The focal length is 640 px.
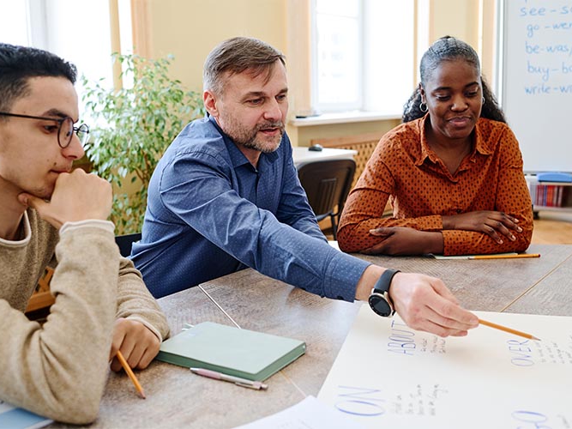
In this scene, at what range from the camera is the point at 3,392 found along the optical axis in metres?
0.82

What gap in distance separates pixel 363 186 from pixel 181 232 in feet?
2.03

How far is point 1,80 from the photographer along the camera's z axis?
0.94 m

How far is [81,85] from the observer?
343 centimetres

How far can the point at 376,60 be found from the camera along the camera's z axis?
5.82m

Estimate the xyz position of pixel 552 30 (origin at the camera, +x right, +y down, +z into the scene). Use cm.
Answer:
(150, -103, 356)

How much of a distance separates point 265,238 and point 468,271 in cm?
56

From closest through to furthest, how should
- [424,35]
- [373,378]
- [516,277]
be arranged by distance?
1. [373,378]
2. [516,277]
3. [424,35]

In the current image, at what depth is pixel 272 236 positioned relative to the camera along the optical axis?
1.35 m

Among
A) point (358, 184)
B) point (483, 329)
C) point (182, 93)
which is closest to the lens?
point (483, 329)

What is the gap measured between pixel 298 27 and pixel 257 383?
3.98m

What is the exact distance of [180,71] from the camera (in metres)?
3.82

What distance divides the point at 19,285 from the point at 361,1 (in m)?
5.19

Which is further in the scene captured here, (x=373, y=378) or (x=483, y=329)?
(x=483, y=329)

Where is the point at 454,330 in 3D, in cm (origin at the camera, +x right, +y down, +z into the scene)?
(27, 19, 104)

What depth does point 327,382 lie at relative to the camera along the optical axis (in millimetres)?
914

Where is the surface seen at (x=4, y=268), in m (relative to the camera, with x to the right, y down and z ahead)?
(-0.45, 0.09, 1.04)

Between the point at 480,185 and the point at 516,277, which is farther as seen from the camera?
the point at 480,185

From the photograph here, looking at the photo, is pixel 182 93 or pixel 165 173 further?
pixel 182 93

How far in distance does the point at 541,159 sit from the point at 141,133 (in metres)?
2.29

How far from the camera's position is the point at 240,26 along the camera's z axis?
4.20 m

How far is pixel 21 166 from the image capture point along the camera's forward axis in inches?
37.9

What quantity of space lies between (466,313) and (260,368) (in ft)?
1.16
